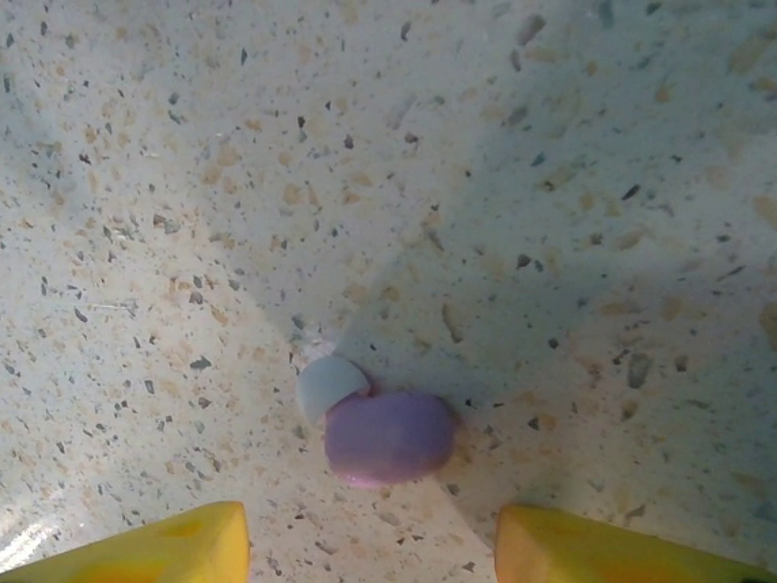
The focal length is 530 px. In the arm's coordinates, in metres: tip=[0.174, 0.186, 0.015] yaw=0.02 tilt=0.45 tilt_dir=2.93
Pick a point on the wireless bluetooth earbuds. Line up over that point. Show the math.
Wireless bluetooth earbuds: pixel (390, 438)
Spot straight below the gripper: (390, 501)
Error right in the picture ≈ 0.005 m
Error up in the picture ≈ 0.023 m
Picture right, in the arm's axes = (cos(yaw), sin(yaw)) = (cos(0.02), sin(0.02)) = (1.000, 0.020)
Picture up, in the arm's axes = (-sin(yaw), cos(yaw)) = (-0.020, 1.000)
Move = error right * picture right + error up * picture up = 0.005 * (1.000, 0.020) + 0.023 * (-0.020, 1.000) = (0.005, 0.023) m
New position = tip + move = (0.174, 0.186) + (0.005, 0.023) = (0.179, 0.209) m
Distance to move = sqrt(0.005^2 + 0.023^2) = 0.024 m
Lined up to begin with (within 0.02 m)? 0.024 >= 0.02, so no
